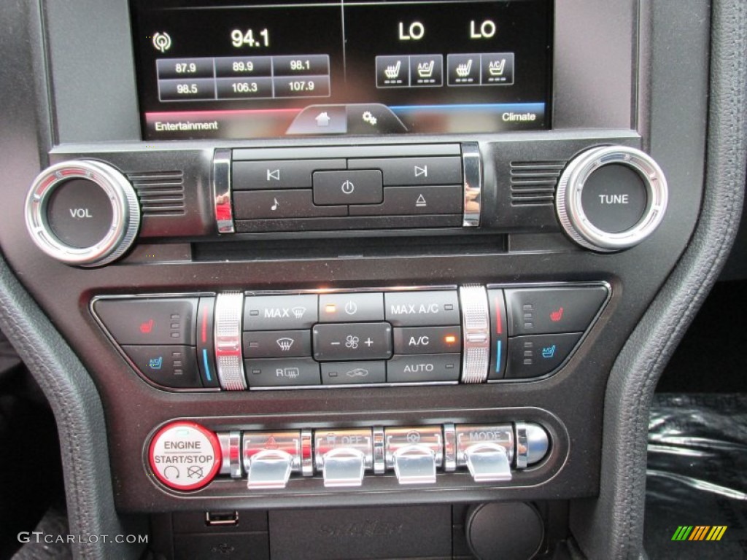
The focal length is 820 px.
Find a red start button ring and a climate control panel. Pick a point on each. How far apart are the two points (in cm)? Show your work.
Red start button ring: at (184, 456), depth ≈ 35.5 cm
Climate control panel: at (352, 335), depth ≈ 34.1 cm
Difference in the image plane ≈ 9.0 cm
Depth difference = 35.5 − 34.1 = 1.4 cm
Straight-line distance = √(difference in the image plane² + depth difference²) = √(9.0² + 1.4²) = 9.1 cm
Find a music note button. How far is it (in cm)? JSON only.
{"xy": [281, 205], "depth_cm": 33.2}
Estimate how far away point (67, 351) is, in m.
0.349
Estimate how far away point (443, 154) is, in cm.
33.4
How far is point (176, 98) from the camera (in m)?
0.345
